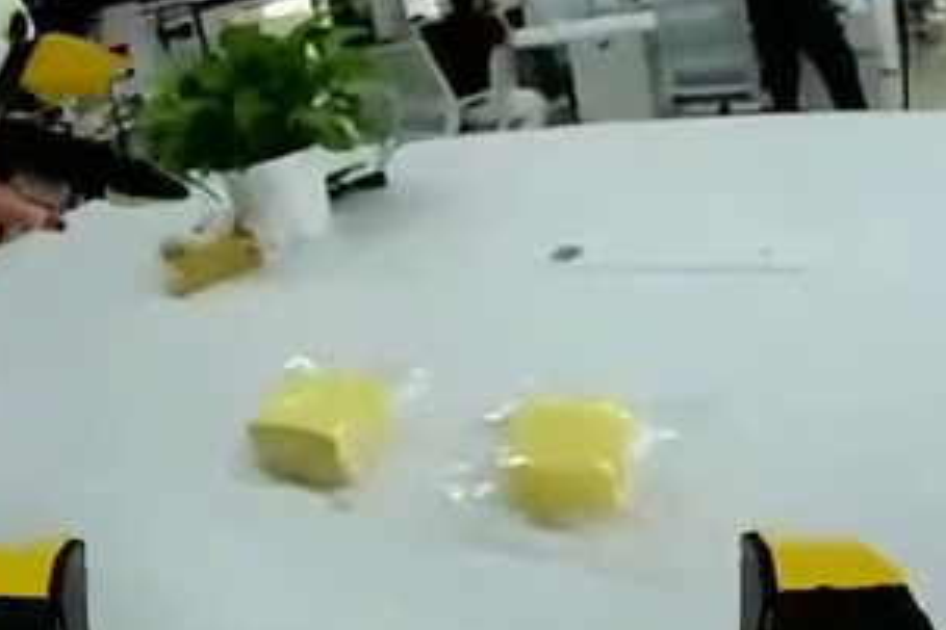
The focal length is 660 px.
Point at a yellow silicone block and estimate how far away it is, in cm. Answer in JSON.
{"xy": [323, 422], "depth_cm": 43.2}
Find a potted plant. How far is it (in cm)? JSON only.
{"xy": [245, 113], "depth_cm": 81.7}
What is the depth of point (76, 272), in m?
1.129
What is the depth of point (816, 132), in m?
0.885
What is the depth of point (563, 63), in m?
3.511
